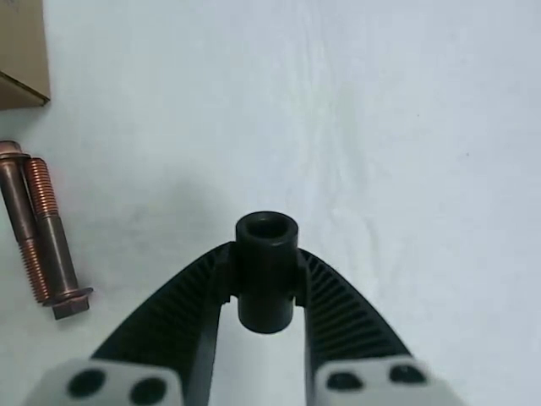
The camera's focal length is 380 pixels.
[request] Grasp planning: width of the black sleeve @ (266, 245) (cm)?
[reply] roughly 2.4 cm
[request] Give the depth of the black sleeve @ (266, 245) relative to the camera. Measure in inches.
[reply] roughly 4.7 in
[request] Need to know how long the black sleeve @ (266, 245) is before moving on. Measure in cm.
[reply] roughly 4.3 cm
